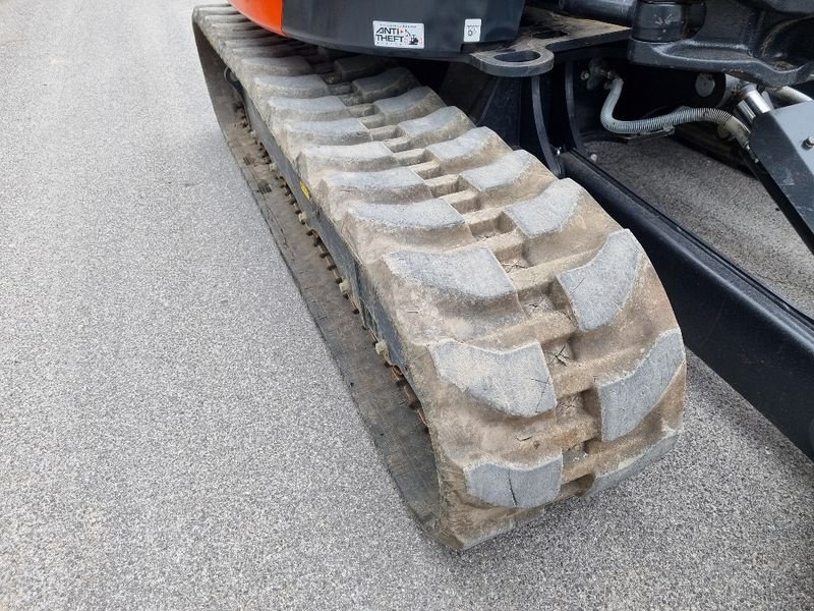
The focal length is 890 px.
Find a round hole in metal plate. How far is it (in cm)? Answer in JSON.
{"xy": [518, 56], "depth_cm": 155.7}
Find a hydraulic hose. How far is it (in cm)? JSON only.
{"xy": [670, 118], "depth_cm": 180.3}
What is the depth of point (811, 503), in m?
1.575
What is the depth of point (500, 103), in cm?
174.8
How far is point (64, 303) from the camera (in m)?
2.105
